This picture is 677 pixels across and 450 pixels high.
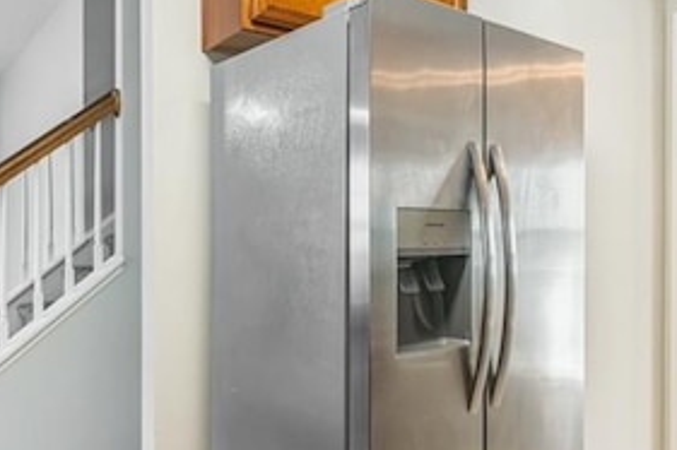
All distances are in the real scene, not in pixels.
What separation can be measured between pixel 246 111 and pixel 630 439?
1.98 meters

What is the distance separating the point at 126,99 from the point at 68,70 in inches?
76.1

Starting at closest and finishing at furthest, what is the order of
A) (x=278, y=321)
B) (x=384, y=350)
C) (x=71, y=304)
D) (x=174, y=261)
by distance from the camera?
(x=384, y=350) < (x=278, y=321) < (x=174, y=261) < (x=71, y=304)

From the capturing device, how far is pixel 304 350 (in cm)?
182

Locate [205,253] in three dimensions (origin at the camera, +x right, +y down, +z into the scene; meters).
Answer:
(-0.45, 0.11, 2.45)

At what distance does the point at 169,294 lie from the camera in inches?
93.1

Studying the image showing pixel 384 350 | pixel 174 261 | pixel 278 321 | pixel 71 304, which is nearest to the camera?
pixel 384 350

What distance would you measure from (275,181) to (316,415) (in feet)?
2.20

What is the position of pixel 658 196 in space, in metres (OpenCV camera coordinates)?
(1.40, -0.12, 2.77)

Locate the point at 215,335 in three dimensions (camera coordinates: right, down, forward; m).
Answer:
(-0.40, 0.38, 2.30)

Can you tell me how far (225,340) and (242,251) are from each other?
311 millimetres

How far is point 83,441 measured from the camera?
3364 mm

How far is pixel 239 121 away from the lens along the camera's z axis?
2.18m

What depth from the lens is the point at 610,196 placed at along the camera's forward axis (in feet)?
8.45

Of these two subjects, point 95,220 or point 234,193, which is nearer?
point 234,193

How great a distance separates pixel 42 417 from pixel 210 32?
200cm

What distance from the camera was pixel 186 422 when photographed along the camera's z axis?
2.37 meters

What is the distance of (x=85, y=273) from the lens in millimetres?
3809

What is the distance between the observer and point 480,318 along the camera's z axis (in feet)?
5.90

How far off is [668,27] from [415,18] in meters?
1.70

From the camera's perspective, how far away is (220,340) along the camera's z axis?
226 centimetres

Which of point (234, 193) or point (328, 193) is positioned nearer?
point (328, 193)
